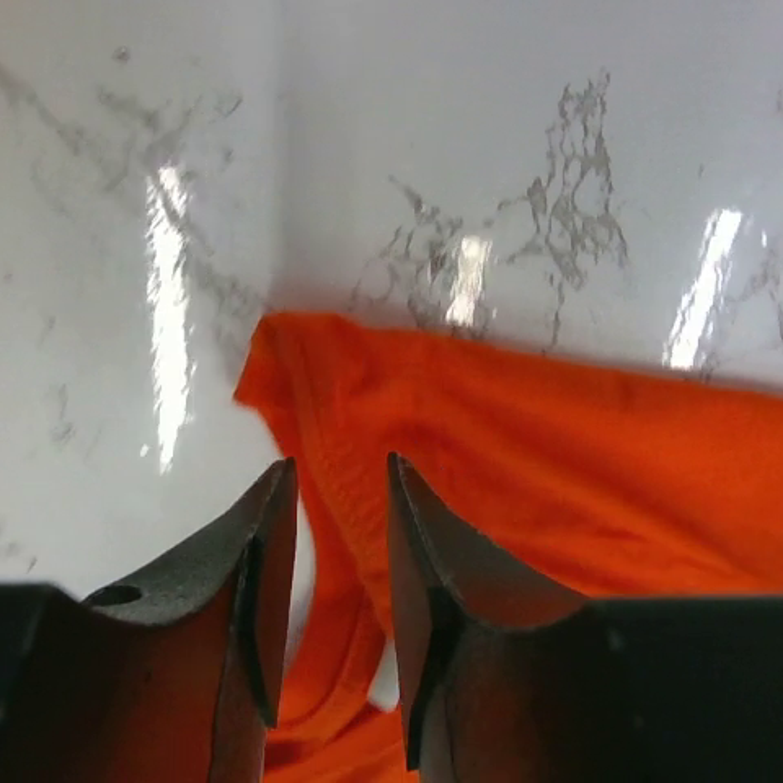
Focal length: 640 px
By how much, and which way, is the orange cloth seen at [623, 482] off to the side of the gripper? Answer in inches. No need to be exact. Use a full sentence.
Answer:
The side-to-side move that centers the gripper on the orange cloth seen at [623, 482] is 3 in right.
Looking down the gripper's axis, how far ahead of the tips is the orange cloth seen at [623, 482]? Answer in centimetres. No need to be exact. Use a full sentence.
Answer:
The approach-axis offset between the TCP and the orange cloth seen at [623, 482] is 2 cm.
